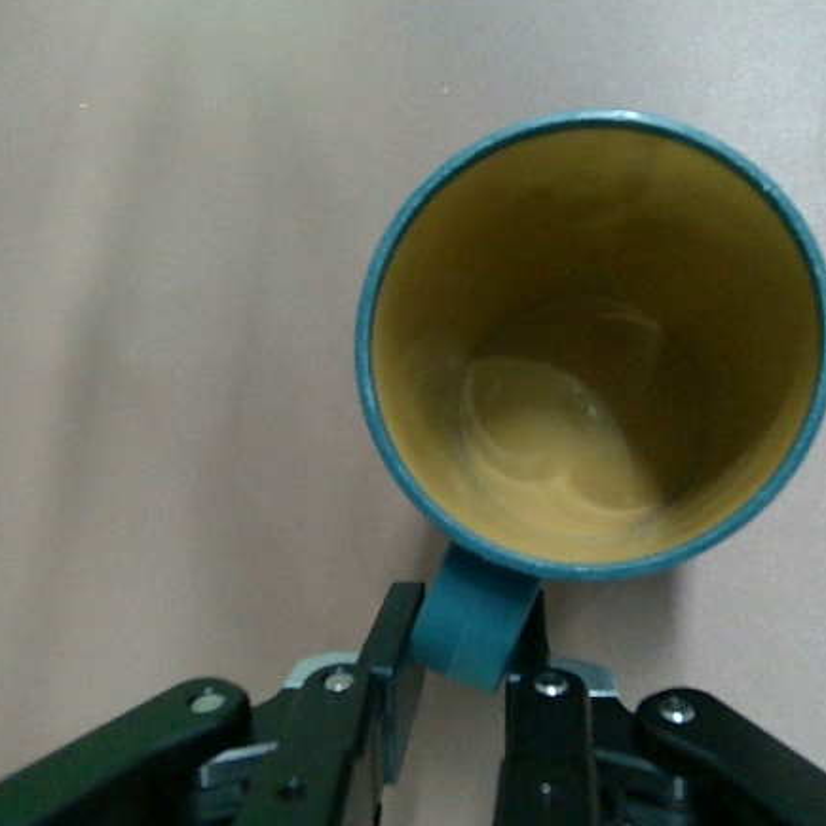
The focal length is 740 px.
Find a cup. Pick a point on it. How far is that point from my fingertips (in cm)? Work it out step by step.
Where the fingertips would meet: at (464, 656), depth ≈ 16.4 cm
Cup: at (600, 327), depth ≈ 22.3 cm
Ahead = object depth - fingertip depth = 22.3 - 16.4 = 5.9 cm
Right of the fingertips ≈ 3.8 cm
Down from the fingertips ≈ -7.8 cm
Straight-line distance = √(ahead² + right² + down²) = √(5.9² + 3.8² + (-7.8)²) = 10.5 cm
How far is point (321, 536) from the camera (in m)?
0.23
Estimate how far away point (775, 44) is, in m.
0.25
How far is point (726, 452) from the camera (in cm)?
17.7
